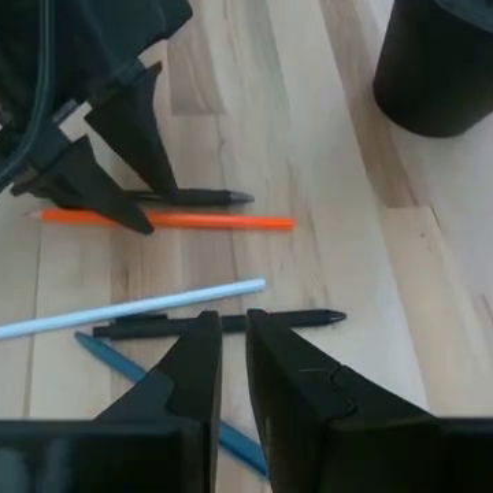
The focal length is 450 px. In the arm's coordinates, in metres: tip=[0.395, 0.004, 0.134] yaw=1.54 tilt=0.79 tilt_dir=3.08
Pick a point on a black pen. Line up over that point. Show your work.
Black pen: pixel (141, 326)
Where the gripper would land: (200, 396)
Offset right in the picture ≈ -0.034 m
Offset up in the picture ≈ 0.037 m
Picture right, in the arm's axes = (cos(yaw), sin(yaw)) = (cos(1.54), sin(1.54)) = (0.031, 1.000)
Picture up, in the arm's axes = (-sin(yaw), cos(yaw)) = (-1.000, 0.031)
Move = offset right × picture right + offset up × picture up = -0.034 × (0.031, 1.000) + 0.037 × (-1.000, 0.031) = (-0.038, -0.033) m
Target = tip + move = (0.395, 0.004) + (-0.038, -0.033) = (0.357, -0.029) m
Distance to move = √((-0.038)² + (-0.033)²) = 0.050 m
Already lined up (within 0.02 m)? 0.050 ≥ 0.02, so no
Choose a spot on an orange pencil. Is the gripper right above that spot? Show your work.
Orange pencil: pixel (169, 219)
Where the gripper would land: (200, 396)
Offset right in the picture ≈ -0.019 m
Offset up in the picture ≈ 0.107 m
Picture right, in the arm's axes = (cos(yaw), sin(yaw)) = (cos(1.54), sin(1.54)) = (0.031, 1.000)
Picture up, in the arm's axes = (-sin(yaw), cos(yaw)) = (-1.000, 0.031)
Move = offset right × picture right + offset up × picture up = -0.019 × (0.031, 1.000) + 0.107 × (-1.000, 0.031) = (-0.108, -0.016) m
Target = tip + move = (0.395, 0.004) + (-0.108, -0.016) = (0.287, -0.012) m
Distance to move = √((-0.108)² + (-0.016)²) = 0.109 m
Lined up (within 0.02 m)? 0.109 ≥ 0.02, so no
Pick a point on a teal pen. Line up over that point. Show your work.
Teal pen: pixel (236, 443)
Where the gripper would land: (200, 396)
Offset right in the picture ≈ 0.018 m
Offset up in the picture ≈ -0.024 m
Picture right, in the arm's axes = (cos(yaw), sin(yaw)) = (cos(1.54), sin(1.54)) = (0.031, 1.000)
Picture up, in the arm's axes = (-sin(yaw), cos(yaw)) = (-1.000, 0.031)
Move = offset right × picture right + offset up × picture up = 0.018 × (0.031, 1.000) + (-0.024) × (-1.000, 0.031) = (0.025, 0.017) m
Target = tip + move = (0.395, 0.004) + (0.025, 0.017) = (0.420, 0.021) m
Distance to move = √(0.025² + 0.017²) = 0.030 m
Already lined up (within 0.02 m)? 0.030 ≥ 0.02, so no
